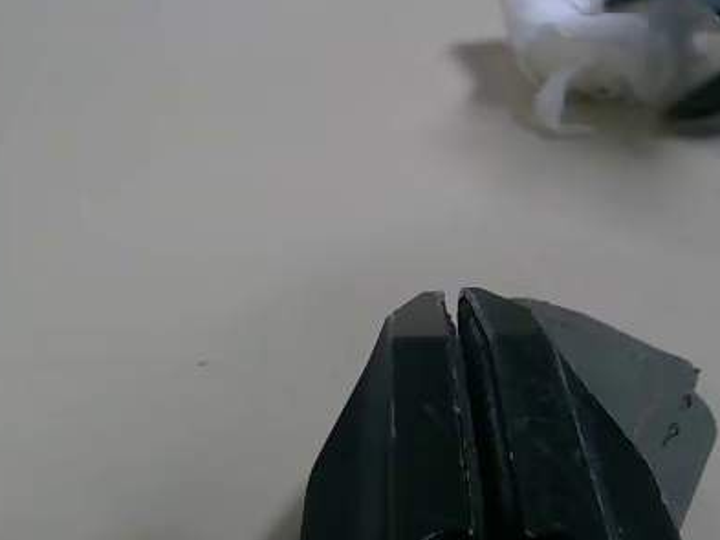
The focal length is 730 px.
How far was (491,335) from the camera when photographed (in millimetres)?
78

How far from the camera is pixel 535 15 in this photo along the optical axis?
281mm

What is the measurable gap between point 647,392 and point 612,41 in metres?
0.17

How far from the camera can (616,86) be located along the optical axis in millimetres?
283

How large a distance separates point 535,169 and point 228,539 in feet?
0.54

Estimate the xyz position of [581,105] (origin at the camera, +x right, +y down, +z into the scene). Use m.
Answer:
(0.090, -0.067, 0.288)

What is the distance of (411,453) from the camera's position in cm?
6.3

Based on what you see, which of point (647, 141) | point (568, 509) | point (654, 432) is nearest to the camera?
point (568, 509)

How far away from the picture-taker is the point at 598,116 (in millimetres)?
282

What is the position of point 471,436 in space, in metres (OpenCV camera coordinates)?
(0.011, 0.016, 0.068)

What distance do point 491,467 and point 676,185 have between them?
21.7 cm

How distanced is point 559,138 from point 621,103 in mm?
40

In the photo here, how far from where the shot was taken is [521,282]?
8.49 inches

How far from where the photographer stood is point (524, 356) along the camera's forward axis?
2.92 inches

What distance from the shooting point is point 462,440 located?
65 mm

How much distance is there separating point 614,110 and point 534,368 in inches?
9.50

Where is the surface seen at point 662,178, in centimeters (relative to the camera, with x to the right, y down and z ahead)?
(10.8, -3.3, 25.4)

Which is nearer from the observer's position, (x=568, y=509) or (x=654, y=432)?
(x=568, y=509)

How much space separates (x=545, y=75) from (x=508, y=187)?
67 mm

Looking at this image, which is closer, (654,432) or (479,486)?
(479,486)

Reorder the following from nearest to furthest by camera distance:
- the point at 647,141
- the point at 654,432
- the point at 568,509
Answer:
1. the point at 568,509
2. the point at 654,432
3. the point at 647,141

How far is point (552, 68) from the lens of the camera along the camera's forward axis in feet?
0.93

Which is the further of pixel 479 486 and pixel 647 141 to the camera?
pixel 647 141
